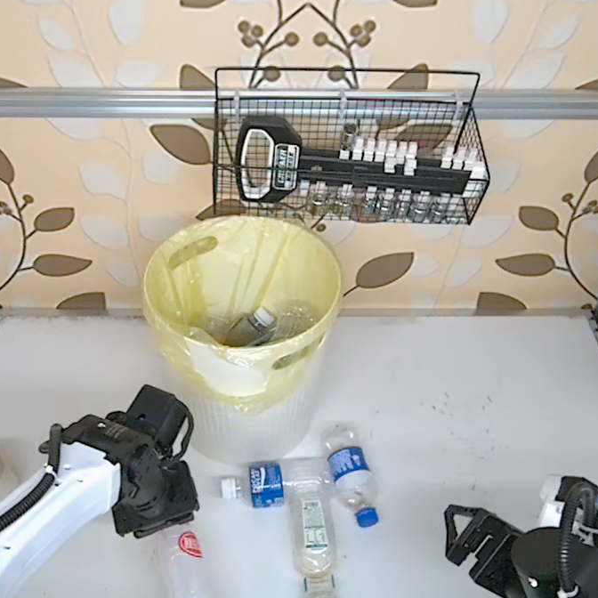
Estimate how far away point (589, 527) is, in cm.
63.0
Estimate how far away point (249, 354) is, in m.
0.78
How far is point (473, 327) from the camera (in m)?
1.23
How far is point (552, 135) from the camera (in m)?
0.98
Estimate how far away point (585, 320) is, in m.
1.22
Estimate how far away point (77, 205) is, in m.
1.08
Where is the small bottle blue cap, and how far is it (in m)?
(350, 469), 0.955 m
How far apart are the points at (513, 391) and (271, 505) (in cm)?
47.1
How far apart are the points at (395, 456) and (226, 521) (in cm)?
28.6
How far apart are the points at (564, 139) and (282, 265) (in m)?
0.47
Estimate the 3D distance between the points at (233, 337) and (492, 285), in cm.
51.7
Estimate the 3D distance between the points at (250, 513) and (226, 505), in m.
0.04
